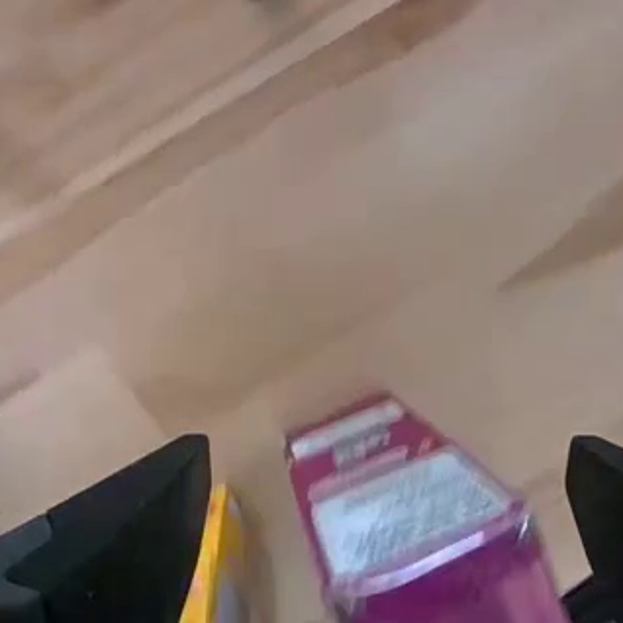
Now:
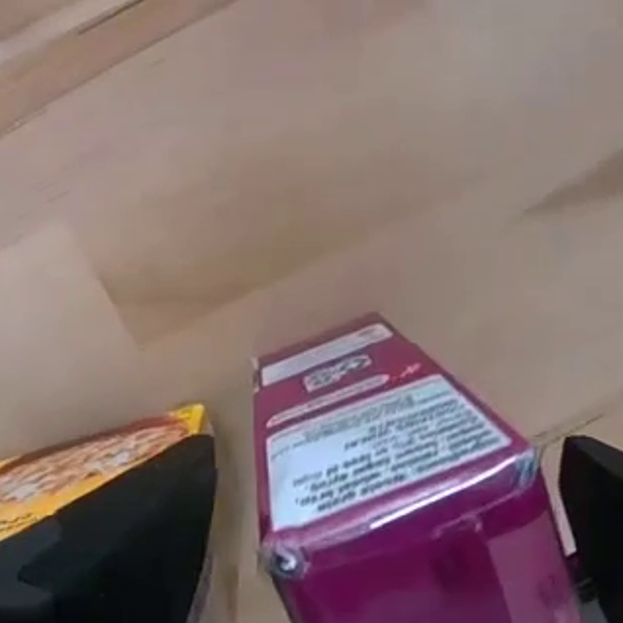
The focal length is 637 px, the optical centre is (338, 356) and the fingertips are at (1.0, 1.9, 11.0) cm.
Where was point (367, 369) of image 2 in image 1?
[387, 445]
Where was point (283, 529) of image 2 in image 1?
[340, 581]
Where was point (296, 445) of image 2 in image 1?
[340, 512]
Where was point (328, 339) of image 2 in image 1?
[349, 413]
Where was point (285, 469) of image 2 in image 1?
[334, 532]
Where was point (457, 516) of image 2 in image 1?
[473, 564]
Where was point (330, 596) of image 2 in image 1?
out of view
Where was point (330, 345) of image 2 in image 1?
[352, 419]
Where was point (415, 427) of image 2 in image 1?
[435, 495]
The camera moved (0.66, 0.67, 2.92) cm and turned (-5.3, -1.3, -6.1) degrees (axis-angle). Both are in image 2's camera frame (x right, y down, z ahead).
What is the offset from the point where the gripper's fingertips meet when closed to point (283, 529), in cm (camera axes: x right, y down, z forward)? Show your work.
Same point in image 1: (340, 581)
Lens distortion: small
With the camera's turn undone = (340, 581) rotated by (5.3, 1.3, 6.1) degrees = (334, 516)
Parallax in x = 334 - 283 = 51 px
Pixels from centre = 334 - 338 = -4 px
Depth = (focal length * move right - pixels from centre * move ahead) / parallax = (637 * 0.66 - (-4) * 2.92) / 51 = (420.42 - (-11.68)) / 51 = 432.1 / 51 = 8.5 cm
Right of the camera = (x - centre x) * depth / focal length = (283 - 338) * 8.5 / 637 = -0.7 cm
Down from the camera = (y - centre y) * depth / focal length = (529 - 356) * 8.5 / 637 = 2.3 cm
Offset = (right, down, depth) - fingertips = (-0.7, 2.3, 8.5) - (1.0, 1.9, 11.0) = (-1.7, 0.4, -2.5) cm
Would the fingertips close on that exact spot? yes
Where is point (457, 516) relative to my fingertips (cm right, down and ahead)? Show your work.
Same point in image 1: (473, 564)
Lens distortion: small
With the camera's turn undone = (473, 564) rotated by (5.3, 1.3, 6.1) degrees = (465, 515)
Parallax in x = 465 - 457 = 8 px, too small to triangulate
Estimated depth ~ 9.1 cm
Right of the camera = (x - centre x) * depth / focal length = (457 - 338) * 9.1 / 637 = 1.7 cm
Down from the camera = (y - centre y) * depth / focal length = (516 - 356) * 9.1 / 637 = 2.3 cm
Offset = (right, down, depth) - fingertips = (1.7, 2.3, 9.1) - (1.0, 1.9, 11.0) = (0.7, 0.4, -1.9) cm
Would the fingertips close on that exact spot? yes
